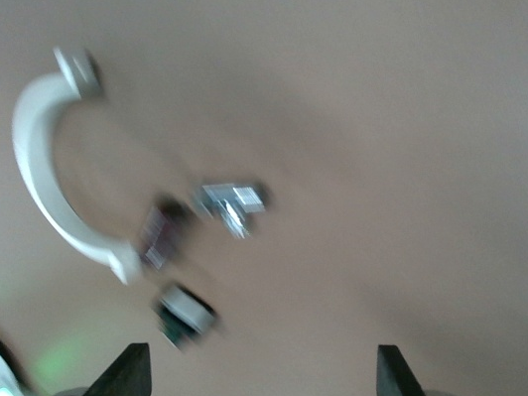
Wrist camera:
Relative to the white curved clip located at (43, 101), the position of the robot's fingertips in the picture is lower.
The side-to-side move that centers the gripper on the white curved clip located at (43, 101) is 20.1 cm left.
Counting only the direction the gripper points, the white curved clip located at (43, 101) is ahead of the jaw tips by 17.8 cm.
